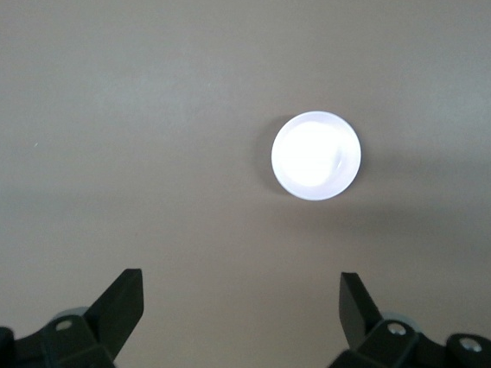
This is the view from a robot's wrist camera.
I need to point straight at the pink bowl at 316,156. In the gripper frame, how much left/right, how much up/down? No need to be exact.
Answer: Right by 9 cm, up by 4 cm
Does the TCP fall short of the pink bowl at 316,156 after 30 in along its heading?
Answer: No
